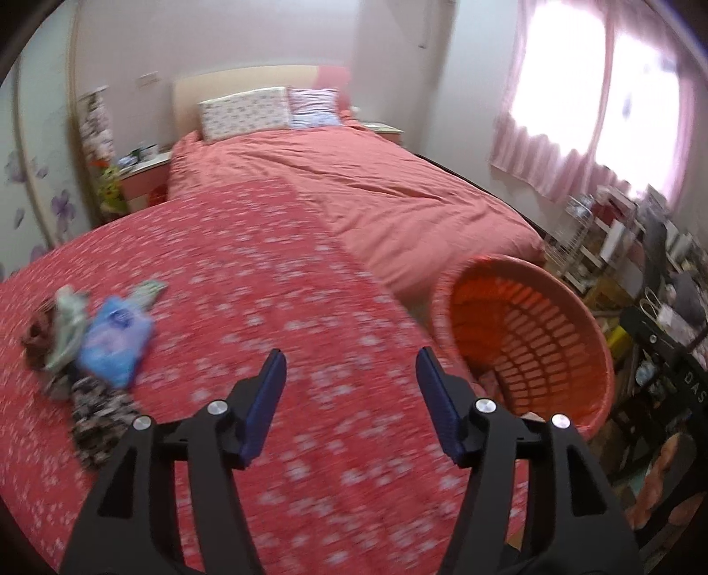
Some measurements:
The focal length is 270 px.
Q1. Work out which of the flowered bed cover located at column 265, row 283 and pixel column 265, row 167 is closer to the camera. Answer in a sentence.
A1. Looking at the flowered bed cover located at column 265, row 283 and pixel column 265, row 167, what sits nearer the lens is the flowered bed cover located at column 265, row 283.

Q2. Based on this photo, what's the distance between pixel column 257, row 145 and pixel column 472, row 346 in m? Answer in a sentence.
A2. As the crow flies, pixel column 257, row 145 to pixel column 472, row 346 is 1.597 m.

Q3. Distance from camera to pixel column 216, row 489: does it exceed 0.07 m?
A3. No

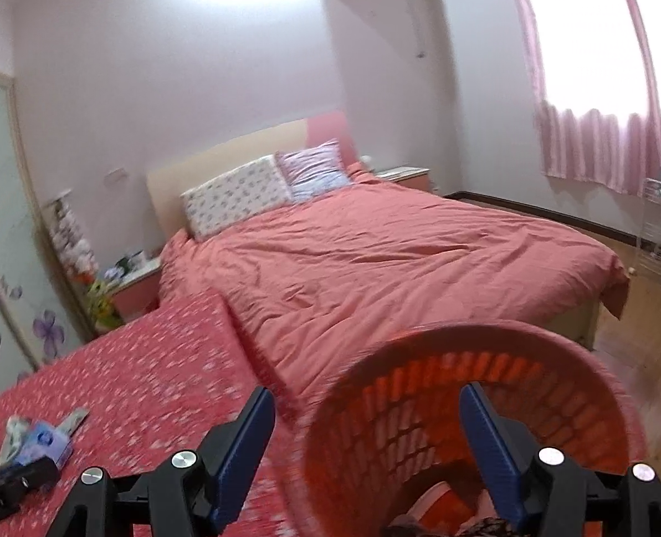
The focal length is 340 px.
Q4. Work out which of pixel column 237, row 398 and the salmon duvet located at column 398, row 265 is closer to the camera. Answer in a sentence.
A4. Looking at pixel column 237, row 398 and the salmon duvet located at column 398, row 265, what sits nearer the lens is pixel column 237, row 398.

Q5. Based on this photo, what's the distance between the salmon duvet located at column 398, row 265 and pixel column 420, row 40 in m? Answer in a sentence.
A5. As the crow flies, the salmon duvet located at column 398, row 265 to pixel column 420, row 40 is 2.529 m.

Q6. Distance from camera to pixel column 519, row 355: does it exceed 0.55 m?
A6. No

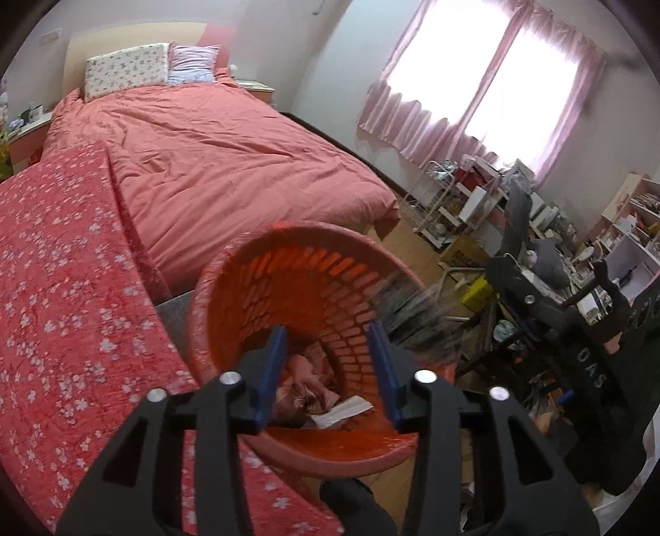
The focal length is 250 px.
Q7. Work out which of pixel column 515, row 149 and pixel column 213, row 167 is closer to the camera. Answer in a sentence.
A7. Looking at pixel column 515, row 149 and pixel column 213, row 167, what sits nearer the lens is pixel column 213, row 167.

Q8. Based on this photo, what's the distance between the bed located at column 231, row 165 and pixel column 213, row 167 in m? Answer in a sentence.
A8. As the crow flies, the bed located at column 231, row 165 to pixel column 213, row 167 is 0.069 m.

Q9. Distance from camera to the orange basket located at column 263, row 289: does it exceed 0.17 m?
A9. Yes

